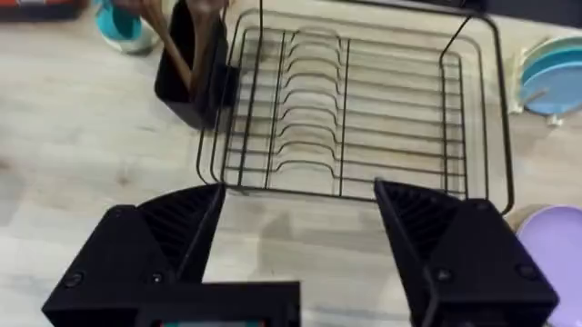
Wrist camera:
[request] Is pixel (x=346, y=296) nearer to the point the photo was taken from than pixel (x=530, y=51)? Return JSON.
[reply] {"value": true}
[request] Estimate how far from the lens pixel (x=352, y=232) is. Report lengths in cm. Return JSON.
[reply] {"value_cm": 49}
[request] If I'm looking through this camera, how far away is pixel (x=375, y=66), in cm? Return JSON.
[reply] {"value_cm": 57}
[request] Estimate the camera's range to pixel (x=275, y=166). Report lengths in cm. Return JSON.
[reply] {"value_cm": 51}
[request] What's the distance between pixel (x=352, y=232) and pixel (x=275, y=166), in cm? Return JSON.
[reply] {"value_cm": 15}
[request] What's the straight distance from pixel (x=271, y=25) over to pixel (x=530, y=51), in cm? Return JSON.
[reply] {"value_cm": 43}
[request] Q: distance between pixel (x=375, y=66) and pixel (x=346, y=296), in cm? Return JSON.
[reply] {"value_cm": 37}
